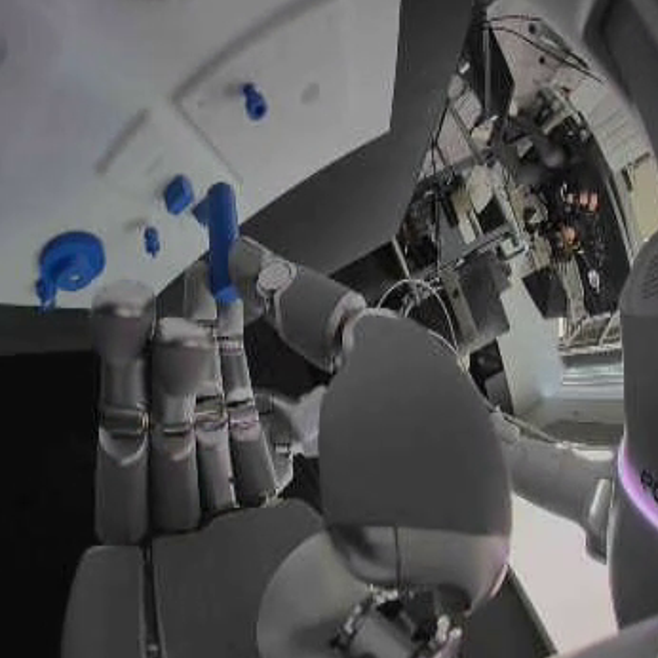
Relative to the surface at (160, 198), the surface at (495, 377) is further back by 325 cm.
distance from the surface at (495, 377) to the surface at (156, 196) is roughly 424 cm
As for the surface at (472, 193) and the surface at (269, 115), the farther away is the surface at (472, 193).
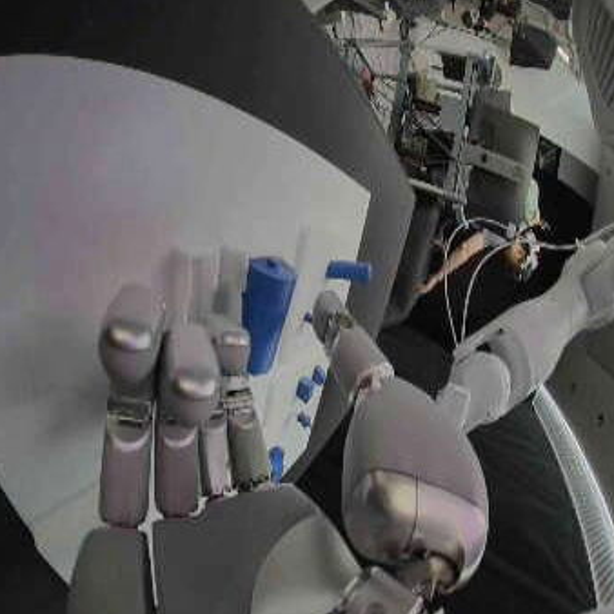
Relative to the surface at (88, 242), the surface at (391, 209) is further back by 37 cm.
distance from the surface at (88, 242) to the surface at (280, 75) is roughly 14 cm
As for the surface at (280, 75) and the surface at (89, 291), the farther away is the surface at (280, 75).
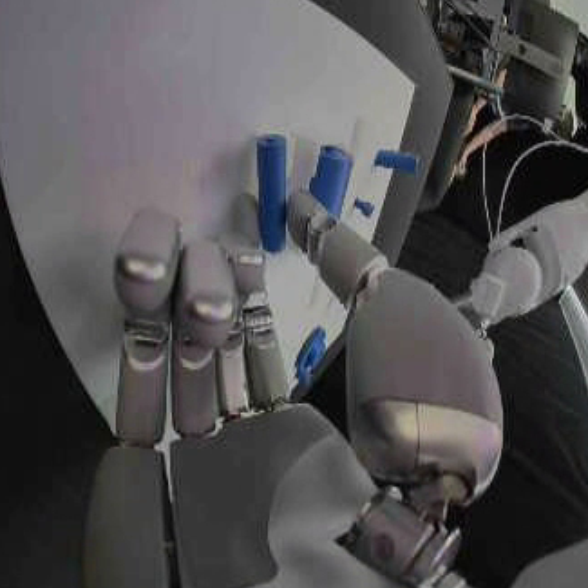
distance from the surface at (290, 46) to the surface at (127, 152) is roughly 9 cm
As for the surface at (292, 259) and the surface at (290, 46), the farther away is the surface at (292, 259).
